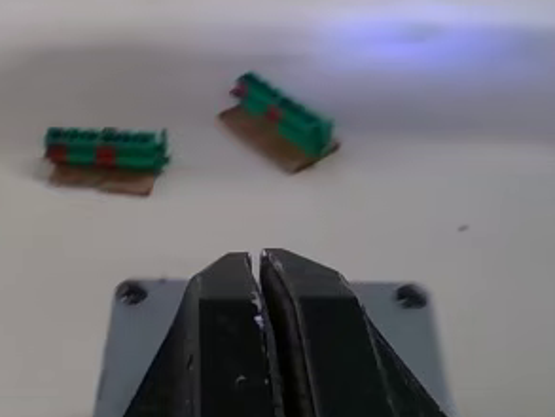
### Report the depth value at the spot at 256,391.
0.065 m.

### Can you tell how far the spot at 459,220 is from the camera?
0.278 m.

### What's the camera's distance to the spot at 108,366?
0.165 m.

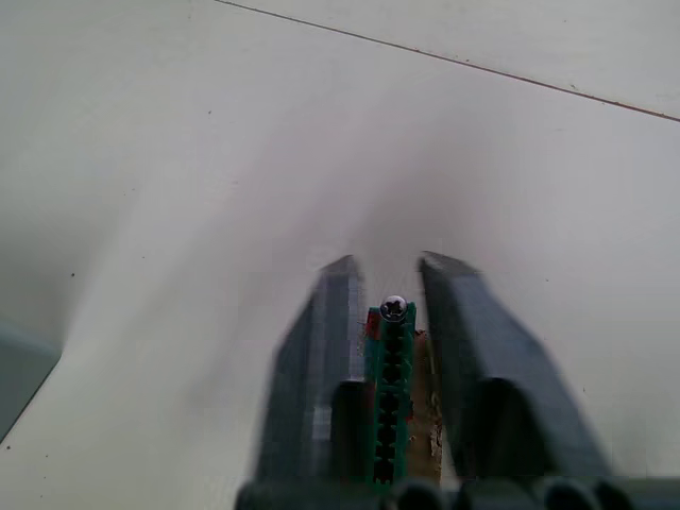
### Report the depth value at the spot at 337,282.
0.086 m.

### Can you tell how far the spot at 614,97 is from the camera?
0.148 m.

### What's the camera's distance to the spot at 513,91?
0.153 m.

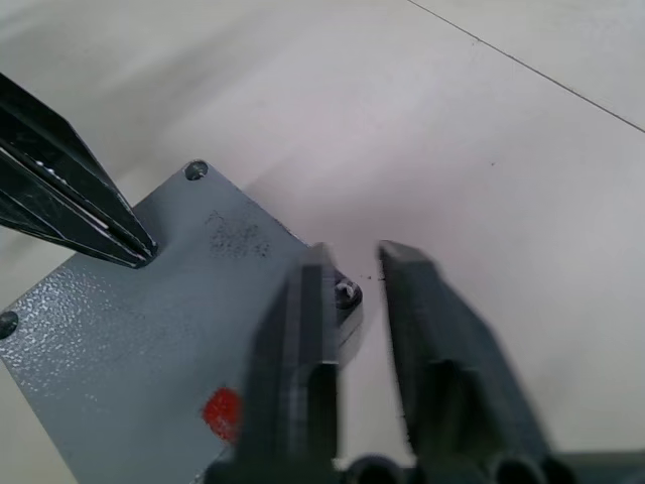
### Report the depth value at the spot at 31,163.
0.101 m.

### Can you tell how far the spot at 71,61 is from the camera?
0.231 m.

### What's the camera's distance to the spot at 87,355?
0.101 m.

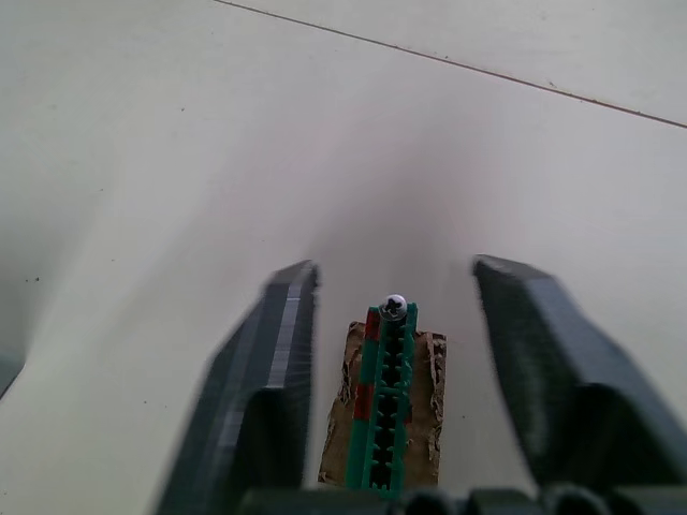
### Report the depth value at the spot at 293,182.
0.136 m.

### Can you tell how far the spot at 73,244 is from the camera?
0.130 m.

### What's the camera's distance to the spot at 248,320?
0.073 m.

